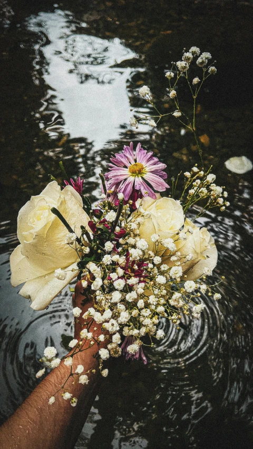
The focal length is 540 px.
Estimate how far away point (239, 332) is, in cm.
66.2
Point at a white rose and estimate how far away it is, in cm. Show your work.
Location: (46, 244)
Edges: (32, 307), (59, 186)
Apparent span = √((59 - 32)² + (307 - 186)²) = 124 px
True span ≈ 10.7 cm
Depth = focal length × true span / apparent span = 540 × 10.7 / 124 = 46.6 cm
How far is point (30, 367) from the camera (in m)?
0.617
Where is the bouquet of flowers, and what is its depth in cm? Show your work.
Location: (118, 255)
Edges: (37, 376), (195, 47)
Apparent span = √((195 - 37)² + (376 - 47)²) = 365 px
True span ≈ 31.8 cm
Depth = focal length × true span / apparent span = 540 × 31.8 / 365 = 47.0 cm
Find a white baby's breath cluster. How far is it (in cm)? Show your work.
Location: (135, 280)
Edges: (53, 402), (203, 175)
Apparent span = √((203 - 53)² + (402 - 175)²) = 272 px
True span ≈ 23.6 cm
Depth = focal length × true span / apparent span = 540 × 23.6 / 272 = 46.9 cm
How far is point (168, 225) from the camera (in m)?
0.478
